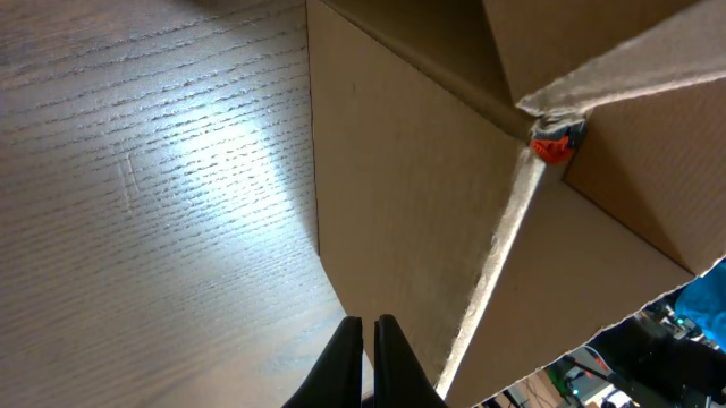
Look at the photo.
- Along the viewing direction, how far away is point (354, 238)? Measure in metres. Round it.
- ~0.14 m
- Could you work out the distance between point (176, 383) and point (354, 238)? Measure in metres. Round it.
- ~0.16 m
- Of point (176, 383) and point (30, 146), which has the smaller depth?
- Point (30, 146)
- What's the distance from my viewpoint to point (664, 245)? Measure in metres. Round it.
- ~0.20 m
